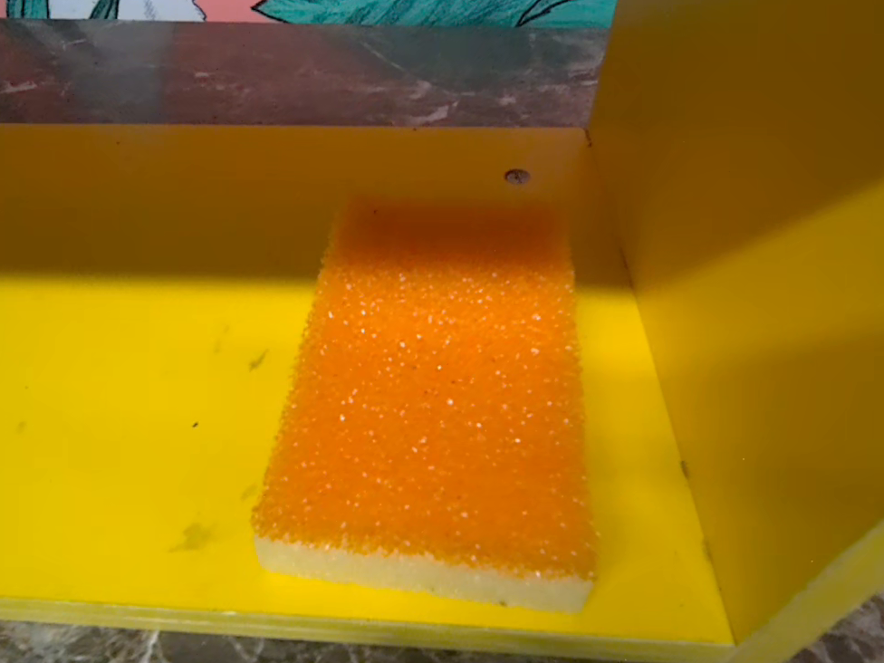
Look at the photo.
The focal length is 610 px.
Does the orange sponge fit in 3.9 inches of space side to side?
yep

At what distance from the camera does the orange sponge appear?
approximately 5.1 inches

